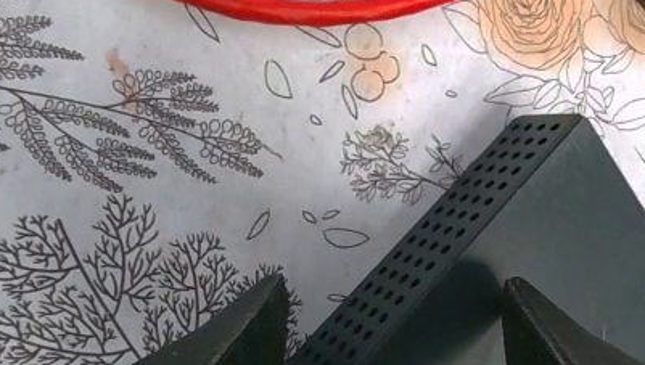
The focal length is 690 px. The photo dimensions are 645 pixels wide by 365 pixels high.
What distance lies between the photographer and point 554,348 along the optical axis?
9.6 centimetres

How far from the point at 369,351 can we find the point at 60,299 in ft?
0.20

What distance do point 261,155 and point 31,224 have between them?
4.6 cm

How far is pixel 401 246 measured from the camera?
16.3cm

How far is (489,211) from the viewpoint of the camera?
149 millimetres

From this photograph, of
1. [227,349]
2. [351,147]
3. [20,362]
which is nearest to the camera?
[227,349]

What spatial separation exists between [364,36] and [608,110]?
0.08m

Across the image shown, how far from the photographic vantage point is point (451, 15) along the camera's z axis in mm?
167

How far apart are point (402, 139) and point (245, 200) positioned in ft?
0.13

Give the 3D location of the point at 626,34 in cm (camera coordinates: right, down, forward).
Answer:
(8.6, -4.2, 18.8)

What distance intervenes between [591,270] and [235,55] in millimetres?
94

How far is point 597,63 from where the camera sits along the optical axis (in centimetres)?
18.5

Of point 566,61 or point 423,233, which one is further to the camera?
point 566,61

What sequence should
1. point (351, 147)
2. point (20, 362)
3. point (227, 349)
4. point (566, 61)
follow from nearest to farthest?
point (227, 349) → point (20, 362) → point (351, 147) → point (566, 61)

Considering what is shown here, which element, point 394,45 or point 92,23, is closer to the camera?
point 92,23

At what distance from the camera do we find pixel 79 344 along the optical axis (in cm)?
14.1

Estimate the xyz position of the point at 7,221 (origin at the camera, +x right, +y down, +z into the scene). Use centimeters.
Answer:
(-5.8, 0.7, 13.6)

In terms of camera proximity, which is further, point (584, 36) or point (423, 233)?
point (584, 36)

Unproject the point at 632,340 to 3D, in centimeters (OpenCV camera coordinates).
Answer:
(7.7, 3.9, 16.2)

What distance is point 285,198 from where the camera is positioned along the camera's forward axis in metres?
0.15

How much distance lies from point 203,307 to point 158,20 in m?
0.06

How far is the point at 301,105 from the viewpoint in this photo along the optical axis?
0.15 metres

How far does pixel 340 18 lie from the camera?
0.494ft
